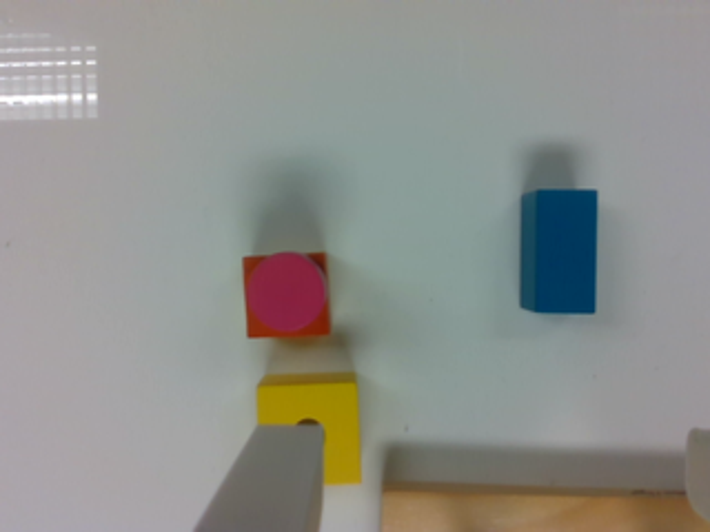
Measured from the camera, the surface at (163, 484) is 363 millimetres away.
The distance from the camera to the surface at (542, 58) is 350 millimetres.
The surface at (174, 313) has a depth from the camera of 359 millimetres.
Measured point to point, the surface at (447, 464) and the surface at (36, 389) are 220 millimetres apart.
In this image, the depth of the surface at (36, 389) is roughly 361 millimetres.
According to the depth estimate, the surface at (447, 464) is 361 millimetres from the camera.
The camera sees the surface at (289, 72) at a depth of 352 millimetres.
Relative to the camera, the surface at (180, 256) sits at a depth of 358 millimetres.
